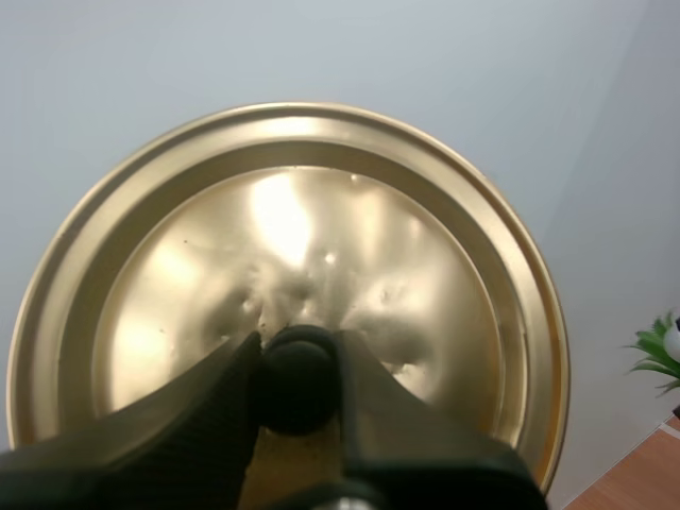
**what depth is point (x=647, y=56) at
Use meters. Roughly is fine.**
About 0.49 m

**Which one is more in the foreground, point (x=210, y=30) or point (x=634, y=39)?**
Point (x=210, y=30)

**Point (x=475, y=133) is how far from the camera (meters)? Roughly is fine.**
About 0.43 m

